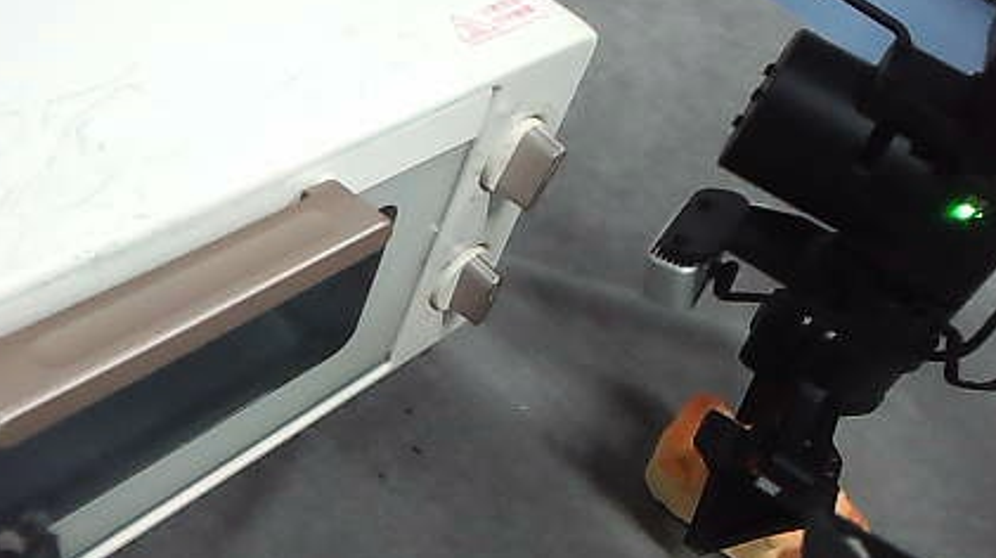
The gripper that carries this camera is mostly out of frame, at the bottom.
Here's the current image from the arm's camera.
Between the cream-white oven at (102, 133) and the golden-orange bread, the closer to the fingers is the cream-white oven.
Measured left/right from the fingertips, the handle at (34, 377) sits 9.7 cm to the left.
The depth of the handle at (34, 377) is 25.8 cm.
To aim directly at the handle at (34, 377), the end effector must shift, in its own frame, down.
